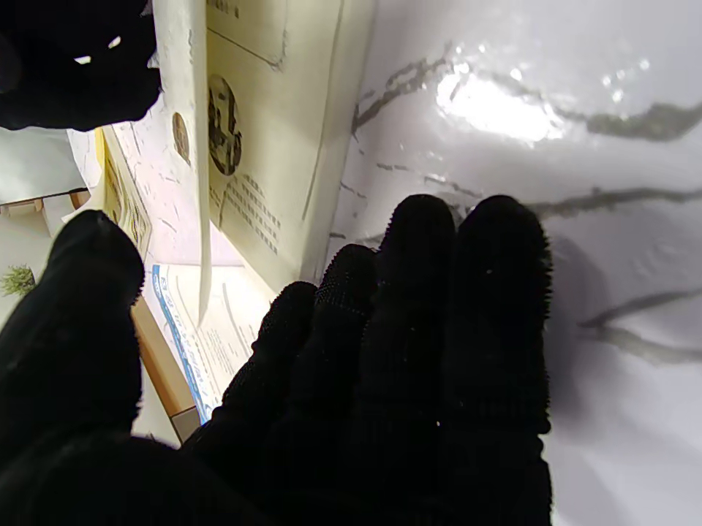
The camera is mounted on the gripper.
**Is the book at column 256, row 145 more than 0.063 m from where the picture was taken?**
Yes.

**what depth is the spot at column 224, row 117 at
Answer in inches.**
I'd say 6.6 in.

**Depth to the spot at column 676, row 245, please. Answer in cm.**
The depth is 7.5 cm.

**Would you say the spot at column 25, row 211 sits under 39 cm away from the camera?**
No.

